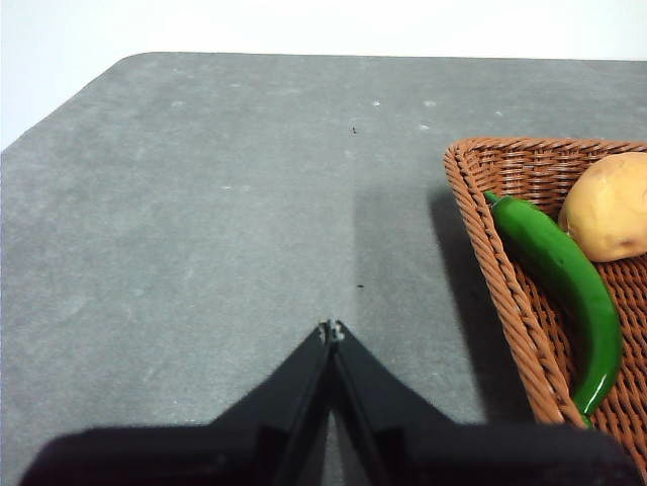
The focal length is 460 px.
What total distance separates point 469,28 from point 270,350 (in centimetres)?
62.1

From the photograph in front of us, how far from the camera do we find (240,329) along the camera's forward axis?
0.272m

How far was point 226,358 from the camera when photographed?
0.255m

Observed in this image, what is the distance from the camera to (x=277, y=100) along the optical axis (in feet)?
1.831

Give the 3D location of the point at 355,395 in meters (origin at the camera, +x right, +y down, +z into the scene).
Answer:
(0.005, 0.029, 0.088)

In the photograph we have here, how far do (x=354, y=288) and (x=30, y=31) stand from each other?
0.675 m

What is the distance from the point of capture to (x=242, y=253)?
1.074 feet

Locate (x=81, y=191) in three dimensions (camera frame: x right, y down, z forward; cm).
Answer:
(-20.9, -4.3, 38.7)

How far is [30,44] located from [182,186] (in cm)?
49.0

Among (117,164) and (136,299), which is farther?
(117,164)

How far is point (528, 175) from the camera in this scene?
341 millimetres

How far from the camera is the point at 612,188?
0.904 ft

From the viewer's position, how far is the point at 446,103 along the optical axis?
0.558 m

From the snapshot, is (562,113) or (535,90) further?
(535,90)

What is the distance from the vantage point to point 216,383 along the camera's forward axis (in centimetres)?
24.2

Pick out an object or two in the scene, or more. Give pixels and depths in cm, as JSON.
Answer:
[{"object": "brown wicker basket", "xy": [495, 274], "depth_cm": 21.8}]

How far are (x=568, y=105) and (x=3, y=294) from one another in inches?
23.41

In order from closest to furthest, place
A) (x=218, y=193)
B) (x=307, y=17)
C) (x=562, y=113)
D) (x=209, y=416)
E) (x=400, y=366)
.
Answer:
(x=209, y=416) < (x=400, y=366) < (x=218, y=193) < (x=562, y=113) < (x=307, y=17)
